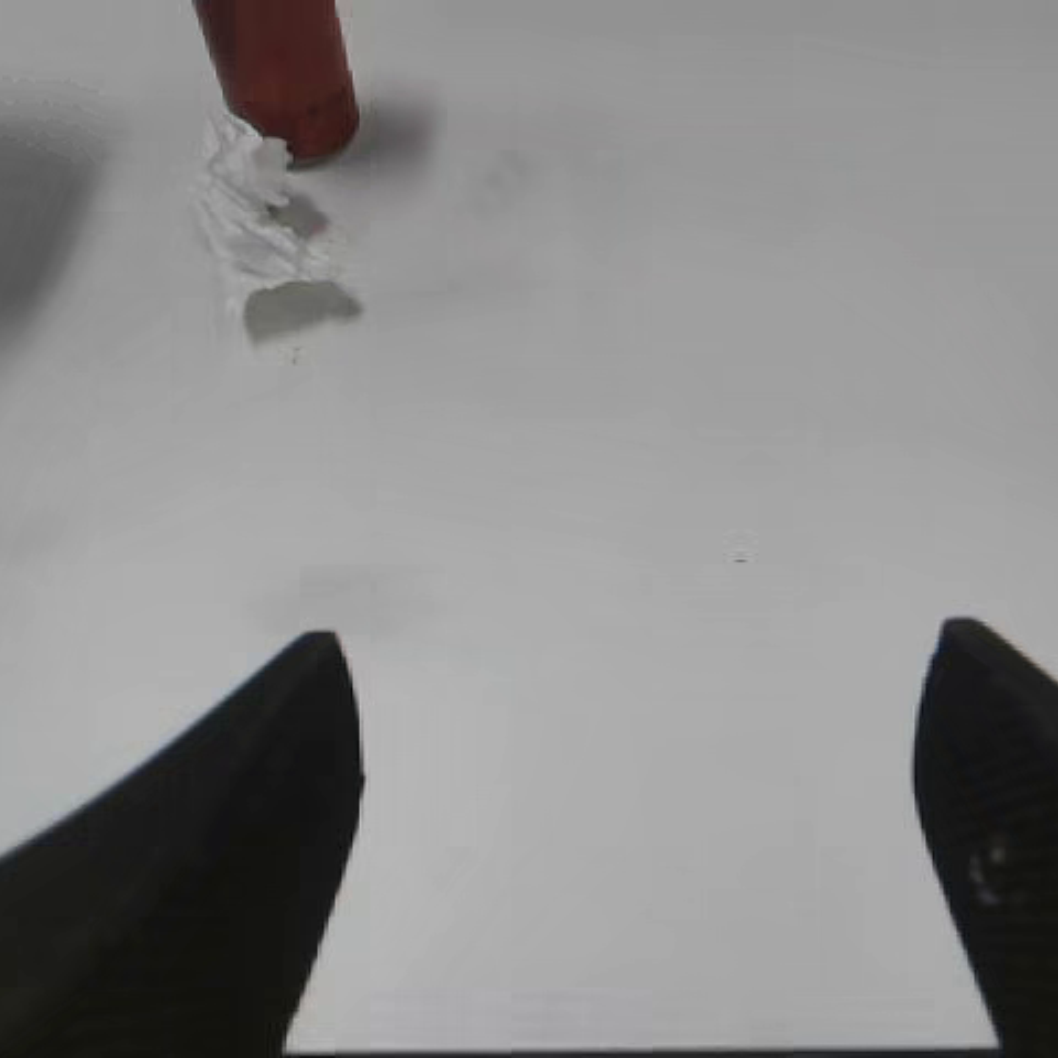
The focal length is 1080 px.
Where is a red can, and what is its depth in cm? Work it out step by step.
Location: (278, 49)
Edge pixels: (221, 87), (346, 60)
Size in pixels = sqrt((346 - 221)^2 + (87 - 60)^2) = 128 px
Actual size ≈ 5.4 cm
Distance = focal length * actual size / size in pixels = 1080 * 5.4 / 128 = 45.6 cm
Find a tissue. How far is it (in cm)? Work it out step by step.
Location: (263, 254)
Edge pixels: (198, 226), (289, 192)
Size in pixels = sqrt((289 - 198)^2 + (226 - 192)^2) = 97 px
Actual size ≈ 3.9 cm
Distance = focal length * actual size / size in pixels = 1080 * 3.9 / 97 = 43.4 cm
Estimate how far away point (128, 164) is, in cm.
48.9
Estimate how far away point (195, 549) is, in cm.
38.0
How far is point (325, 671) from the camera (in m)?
0.11
